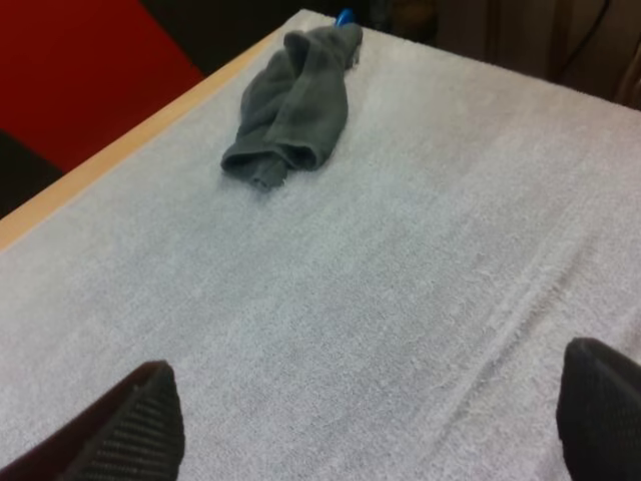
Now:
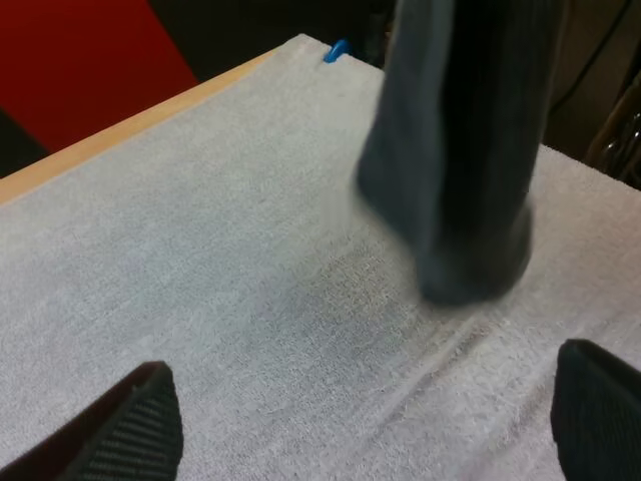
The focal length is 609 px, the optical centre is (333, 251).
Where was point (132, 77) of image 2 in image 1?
[136, 81]
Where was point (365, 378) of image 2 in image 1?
[421, 375]
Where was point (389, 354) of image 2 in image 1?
[443, 345]
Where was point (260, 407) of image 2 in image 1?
[315, 420]
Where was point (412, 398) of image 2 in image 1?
[475, 391]
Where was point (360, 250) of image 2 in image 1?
[396, 234]
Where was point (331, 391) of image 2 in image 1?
[387, 394]
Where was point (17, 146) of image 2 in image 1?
[31, 169]
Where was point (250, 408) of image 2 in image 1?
[304, 422]
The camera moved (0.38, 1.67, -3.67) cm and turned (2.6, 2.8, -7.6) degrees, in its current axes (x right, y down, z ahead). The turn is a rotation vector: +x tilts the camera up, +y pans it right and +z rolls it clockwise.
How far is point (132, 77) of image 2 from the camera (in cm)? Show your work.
Match in image 1: (136, 81)
Lens distortion: small
Corrected for the turn = (136, 81) rotated by (-2.6, -2.8, 7.6) degrees = (128, 81)
Disparity in x = 128 - 132 = -4 px, too small to triangulate
Depth ≈ 104.3 cm
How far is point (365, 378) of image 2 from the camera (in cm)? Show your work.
Match in image 1: (421, 375)
Lens distortion: small
Corrected for the turn = (421, 375) rotated by (-2.6, -2.8, 7.6) degrees = (373, 412)
Disparity in y = 412 - 378 = 34 px
Pixels from centre = 412 - 251 = 161 px
Depth = (focal length · move down - pixels from centre · move ahead) / disparity = (609 · 1.67 - 161 · (-3.67)) / 34 = (1017.03 - (-590.87)) / 34 = 1607.9 / 34 = 47.3 cm
